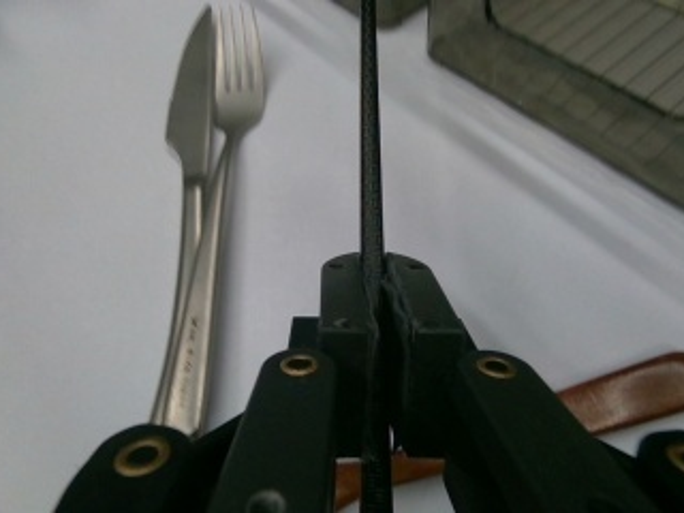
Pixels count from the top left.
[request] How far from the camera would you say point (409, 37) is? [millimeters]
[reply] 227
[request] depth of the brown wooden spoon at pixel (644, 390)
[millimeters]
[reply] 132
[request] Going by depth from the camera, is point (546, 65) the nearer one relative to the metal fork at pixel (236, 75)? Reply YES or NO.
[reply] YES
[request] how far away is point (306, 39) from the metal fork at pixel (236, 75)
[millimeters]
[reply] 41
